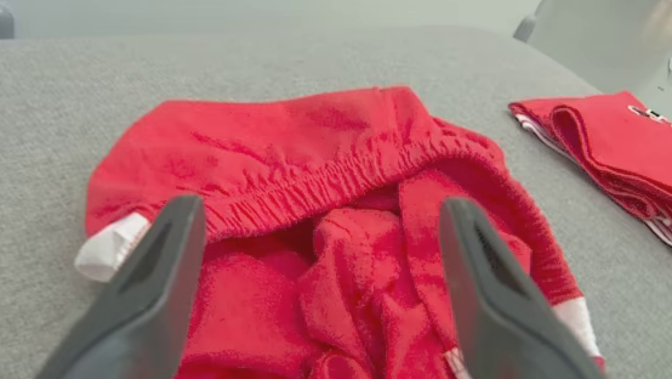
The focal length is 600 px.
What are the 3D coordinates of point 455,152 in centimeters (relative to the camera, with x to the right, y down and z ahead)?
(4.1, -1.3, 20.5)

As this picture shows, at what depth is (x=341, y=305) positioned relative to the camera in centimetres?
18.1

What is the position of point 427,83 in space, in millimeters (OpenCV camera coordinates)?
(69, -81, 451)

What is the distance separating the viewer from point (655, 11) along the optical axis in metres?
2.583

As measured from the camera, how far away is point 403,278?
0.193 metres

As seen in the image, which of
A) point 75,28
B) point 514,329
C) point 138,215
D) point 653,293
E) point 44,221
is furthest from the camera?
point 75,28

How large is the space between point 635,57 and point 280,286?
6.952 feet

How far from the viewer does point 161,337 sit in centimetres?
8.1

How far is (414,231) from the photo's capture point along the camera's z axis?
7.67 inches

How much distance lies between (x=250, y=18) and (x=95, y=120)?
520mm

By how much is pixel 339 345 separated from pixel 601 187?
0.984ft

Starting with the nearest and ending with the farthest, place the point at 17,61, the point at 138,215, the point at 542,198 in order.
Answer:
the point at 138,215, the point at 17,61, the point at 542,198

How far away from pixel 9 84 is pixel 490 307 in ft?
0.949

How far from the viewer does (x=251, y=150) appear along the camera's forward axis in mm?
225

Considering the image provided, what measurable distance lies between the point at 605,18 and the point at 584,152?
2.111 metres

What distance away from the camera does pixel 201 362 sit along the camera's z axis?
17.6cm

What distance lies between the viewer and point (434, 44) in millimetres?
542

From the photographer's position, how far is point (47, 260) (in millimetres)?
214

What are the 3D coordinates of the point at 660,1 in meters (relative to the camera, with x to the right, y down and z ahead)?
(1.488, -0.862, 2.760)

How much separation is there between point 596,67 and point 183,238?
190.8cm

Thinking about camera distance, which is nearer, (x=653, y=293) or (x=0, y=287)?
(x=0, y=287)

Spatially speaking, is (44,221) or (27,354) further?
(44,221)

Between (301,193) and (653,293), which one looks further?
(653,293)
